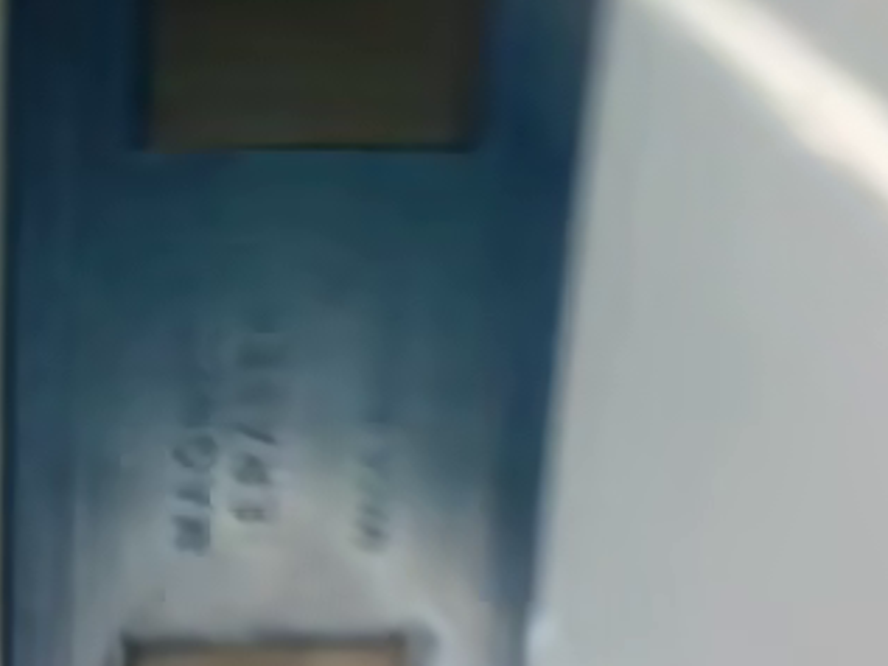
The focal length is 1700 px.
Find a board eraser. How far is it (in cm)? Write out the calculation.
Pixel: (306, 15)
Edges: (6, 328), (558, 332)
Span in pixels = √((558 - 6)² + (332 - 328)²) = 552 px
Real span ≈ 5.9 cm
Distance from the camera = focal length · real span / span in pixels = 1700 · 5.9 / 552 = 18.2 cm
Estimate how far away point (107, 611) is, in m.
0.19
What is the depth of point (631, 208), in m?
0.19
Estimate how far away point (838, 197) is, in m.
0.19
